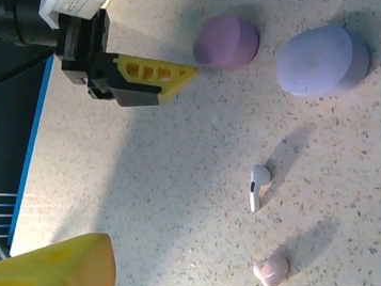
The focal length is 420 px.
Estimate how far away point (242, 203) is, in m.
0.311
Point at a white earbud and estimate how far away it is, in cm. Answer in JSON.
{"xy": [257, 186], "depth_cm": 28.9}
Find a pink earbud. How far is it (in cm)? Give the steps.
Position in the image: (271, 270)
Opposite edges: (257, 278), (288, 263)
Size in pixels = √((288 - 257)² + (278 - 263)²) = 34 px
Actual size ≈ 2.2 cm
Distance from the camera = focal length · actual size / size in pixels = 420 · 2.2 / 34 = 27.2 cm
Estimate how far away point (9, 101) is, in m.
0.723
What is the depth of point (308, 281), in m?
0.257
